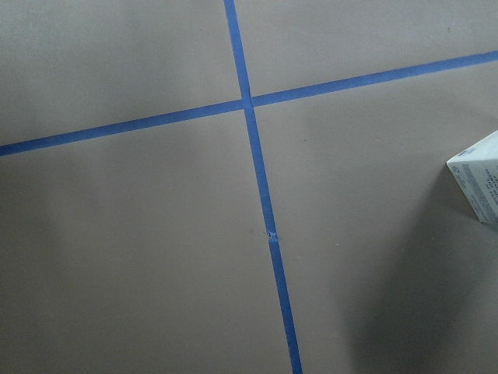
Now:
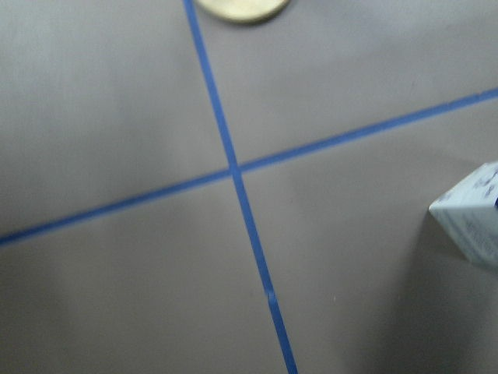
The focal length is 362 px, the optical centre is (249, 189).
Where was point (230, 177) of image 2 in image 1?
[242, 108]
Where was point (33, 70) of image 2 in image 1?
out of view
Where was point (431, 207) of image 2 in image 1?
[449, 161]
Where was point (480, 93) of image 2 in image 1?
out of view
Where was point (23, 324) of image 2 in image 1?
[9, 242]
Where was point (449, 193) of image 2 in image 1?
[472, 148]
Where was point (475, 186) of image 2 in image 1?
out of view
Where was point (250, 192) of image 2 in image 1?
[262, 127]
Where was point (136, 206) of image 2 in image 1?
[138, 129]
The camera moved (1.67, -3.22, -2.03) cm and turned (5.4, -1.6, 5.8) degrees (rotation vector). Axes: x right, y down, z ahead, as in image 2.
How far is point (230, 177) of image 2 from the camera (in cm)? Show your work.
Match in image 1: (242, 108)
Lens distortion: small
Corrected for the turn = (242, 108) rotated by (-5.4, 1.6, -5.8) degrees = (246, 144)
Shift in y = 144 − 177 = -33 px
Pixels from centre = 144 − 189 = -45 px
Depth = (focal length × move down − pixels from centre × move ahead) ÷ shift = (362 × (-3.22) − (-45) × (-2.03)) ÷ (-33) = (-1165.64 − 91.35) ÷ (-33) = -1256.99 ÷ (-33) = 38.1 cm
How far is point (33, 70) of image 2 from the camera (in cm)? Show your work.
Match in image 1: out of view, so can't triangulate
Depth ≈ 39.8 cm
